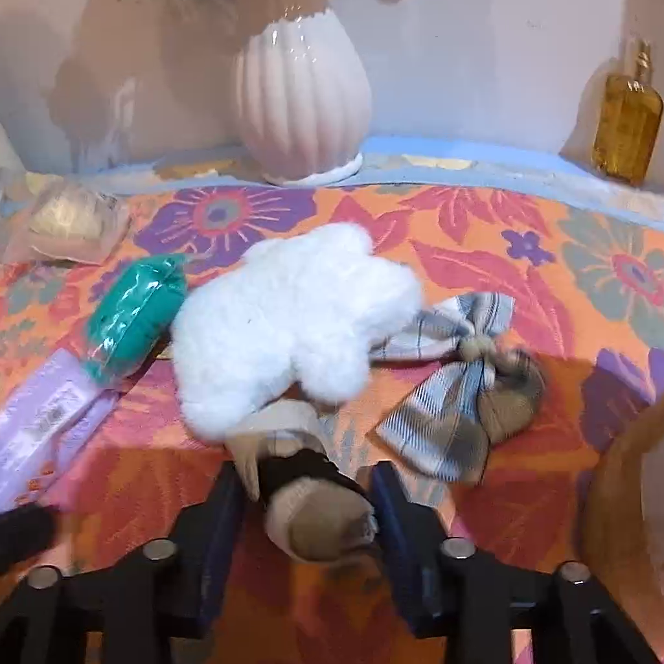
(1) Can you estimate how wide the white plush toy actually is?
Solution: 9.0 centimeters
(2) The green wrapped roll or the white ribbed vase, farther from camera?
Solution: The white ribbed vase
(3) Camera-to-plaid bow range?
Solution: 12.9 centimeters
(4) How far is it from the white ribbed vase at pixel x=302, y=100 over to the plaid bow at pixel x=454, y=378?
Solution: 17.4 centimeters
